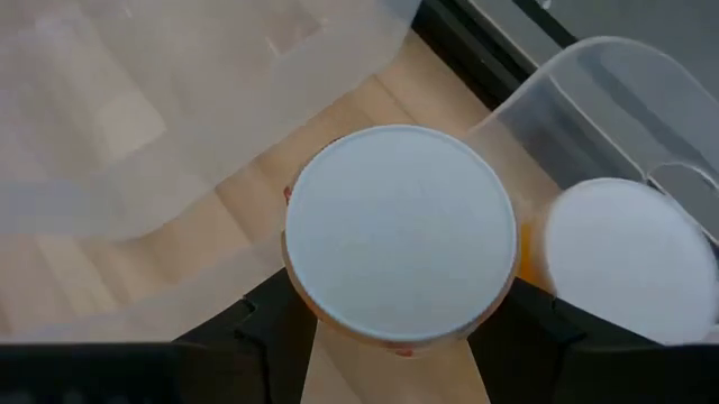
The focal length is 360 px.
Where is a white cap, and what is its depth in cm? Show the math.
Pixel: (400, 233)
Opposite edges: (285, 233), (515, 233)
Apparent size = 515 - 285 = 230 px
Real size ≈ 4.3 cm
Distance from the camera = focal length · real size / apparent size = 360 · 4.3 / 230 = 6.7 cm
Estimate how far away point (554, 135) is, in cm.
17.4
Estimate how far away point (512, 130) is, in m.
0.177
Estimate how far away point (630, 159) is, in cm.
17.2
